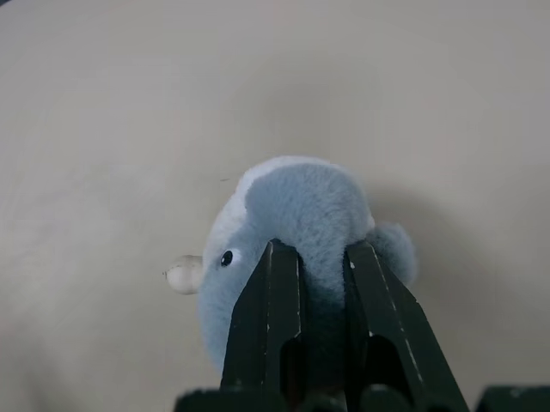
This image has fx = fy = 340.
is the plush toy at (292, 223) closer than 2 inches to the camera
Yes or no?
No

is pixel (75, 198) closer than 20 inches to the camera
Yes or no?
Yes

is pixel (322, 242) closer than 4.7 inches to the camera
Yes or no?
Yes

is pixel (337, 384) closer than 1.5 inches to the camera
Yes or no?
No

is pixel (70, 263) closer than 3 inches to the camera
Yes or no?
No

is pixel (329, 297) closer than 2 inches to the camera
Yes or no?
No

